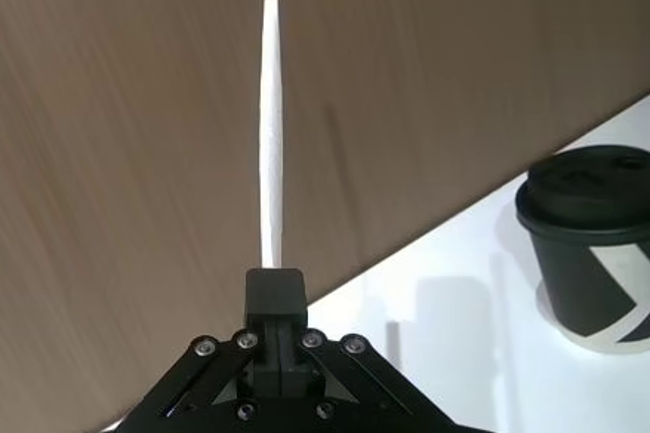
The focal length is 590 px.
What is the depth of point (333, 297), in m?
0.492
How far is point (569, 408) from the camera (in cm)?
32.7
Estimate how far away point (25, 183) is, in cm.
37.8
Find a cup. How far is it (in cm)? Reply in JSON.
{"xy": [603, 208], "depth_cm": 30.7}
